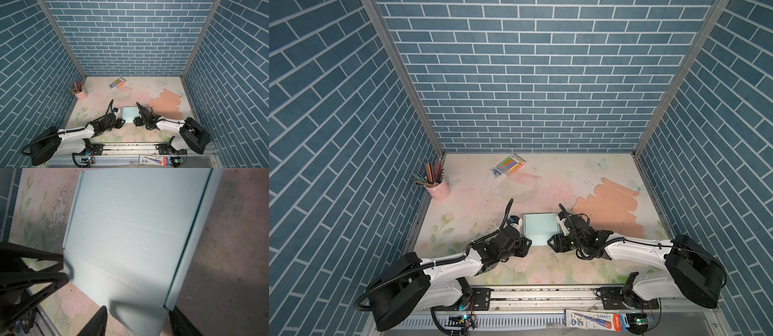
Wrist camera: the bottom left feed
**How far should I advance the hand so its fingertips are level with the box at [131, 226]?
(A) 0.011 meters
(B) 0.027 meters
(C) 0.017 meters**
B

